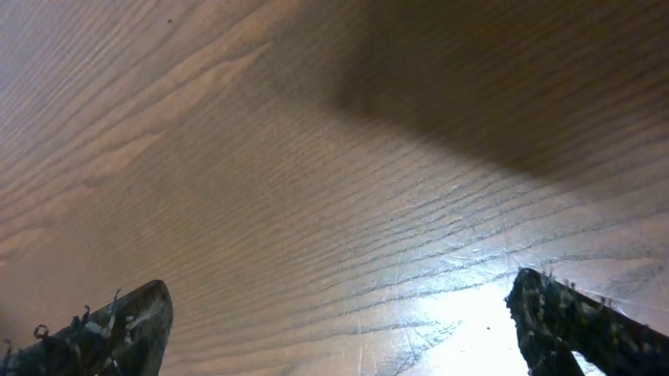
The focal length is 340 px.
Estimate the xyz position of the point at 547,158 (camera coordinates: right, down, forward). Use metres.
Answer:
(0.094, -0.012, 0.147)

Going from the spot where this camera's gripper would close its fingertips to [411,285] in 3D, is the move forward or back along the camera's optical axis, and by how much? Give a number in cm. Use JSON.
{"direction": "forward", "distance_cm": 8.3}

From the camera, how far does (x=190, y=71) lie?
219 mm

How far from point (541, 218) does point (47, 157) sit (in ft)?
1.23

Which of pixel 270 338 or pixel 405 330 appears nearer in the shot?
pixel 405 330

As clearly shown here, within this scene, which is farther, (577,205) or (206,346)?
(206,346)

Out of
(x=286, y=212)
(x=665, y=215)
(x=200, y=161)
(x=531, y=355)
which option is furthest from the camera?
(x=200, y=161)

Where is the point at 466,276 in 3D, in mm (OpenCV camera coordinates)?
(67, 44, 166)

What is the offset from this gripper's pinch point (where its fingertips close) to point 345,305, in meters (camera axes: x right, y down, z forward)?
(0.008, 0.034, 0.100)

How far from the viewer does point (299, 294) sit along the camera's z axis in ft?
0.68

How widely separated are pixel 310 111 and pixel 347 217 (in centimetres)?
6.2

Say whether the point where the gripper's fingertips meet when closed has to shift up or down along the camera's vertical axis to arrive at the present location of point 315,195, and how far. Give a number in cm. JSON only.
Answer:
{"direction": "up", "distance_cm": 3.0}

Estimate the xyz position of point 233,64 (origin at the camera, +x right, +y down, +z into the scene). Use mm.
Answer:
(-59, -74, 205)

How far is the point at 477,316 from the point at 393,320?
4.3 centimetres

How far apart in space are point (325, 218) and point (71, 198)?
0.24 m

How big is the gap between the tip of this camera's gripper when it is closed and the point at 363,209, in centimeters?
9.3

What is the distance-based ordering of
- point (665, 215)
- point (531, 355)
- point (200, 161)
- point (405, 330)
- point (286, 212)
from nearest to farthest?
point (531, 355) < point (665, 215) < point (405, 330) < point (286, 212) < point (200, 161)

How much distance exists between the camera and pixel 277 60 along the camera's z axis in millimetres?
193

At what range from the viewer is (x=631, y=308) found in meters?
0.14

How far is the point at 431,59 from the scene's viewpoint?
0.16m

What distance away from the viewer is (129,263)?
0.27m

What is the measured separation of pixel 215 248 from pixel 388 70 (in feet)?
0.52

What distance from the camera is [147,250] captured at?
0.26 m

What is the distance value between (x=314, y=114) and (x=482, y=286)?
124mm

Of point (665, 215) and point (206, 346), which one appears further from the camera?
point (206, 346)

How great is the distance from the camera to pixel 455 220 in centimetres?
16.5

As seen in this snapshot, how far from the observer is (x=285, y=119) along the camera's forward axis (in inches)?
7.69
